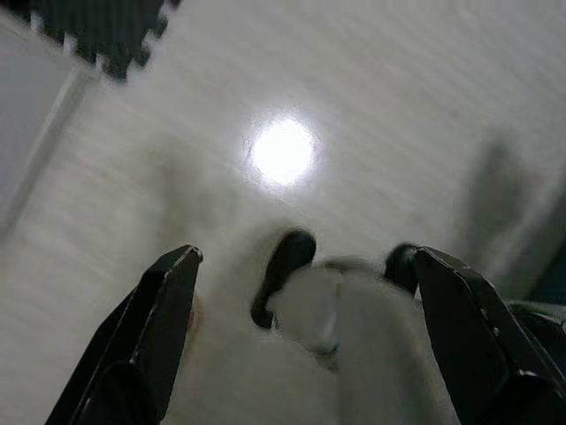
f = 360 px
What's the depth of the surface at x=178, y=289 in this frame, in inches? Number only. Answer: 3.7
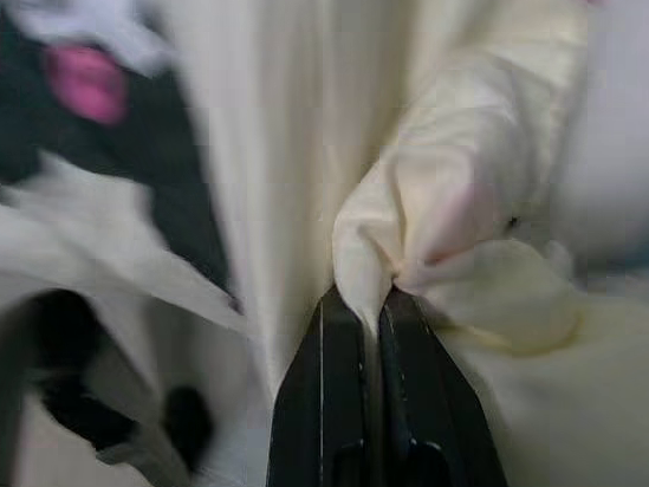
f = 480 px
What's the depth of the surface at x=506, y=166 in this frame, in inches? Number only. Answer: 4.0
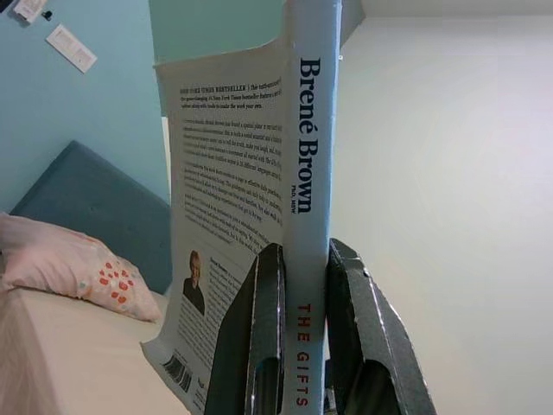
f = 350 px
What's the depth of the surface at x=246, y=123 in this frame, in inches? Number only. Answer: 5.3
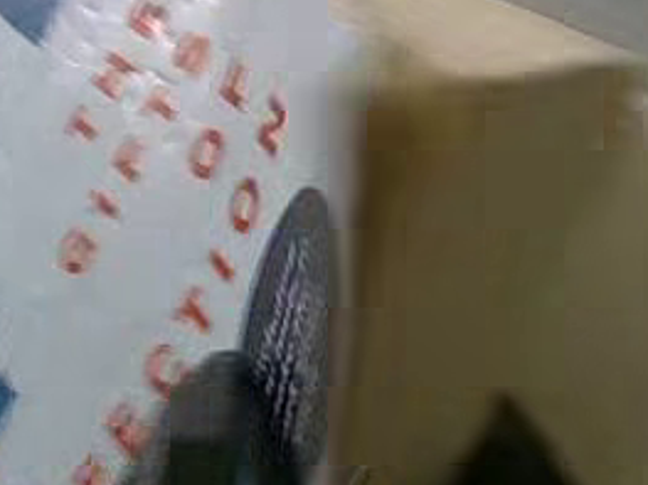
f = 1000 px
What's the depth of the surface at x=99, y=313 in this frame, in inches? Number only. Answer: 5.2
